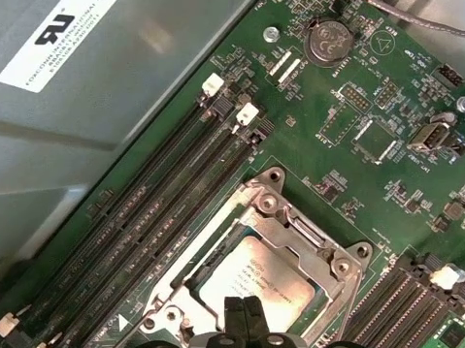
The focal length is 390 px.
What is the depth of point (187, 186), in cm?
18.5
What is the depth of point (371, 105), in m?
0.188
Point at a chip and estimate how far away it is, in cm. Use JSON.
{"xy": [454, 334], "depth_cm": 16.7}
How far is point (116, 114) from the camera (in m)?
0.147
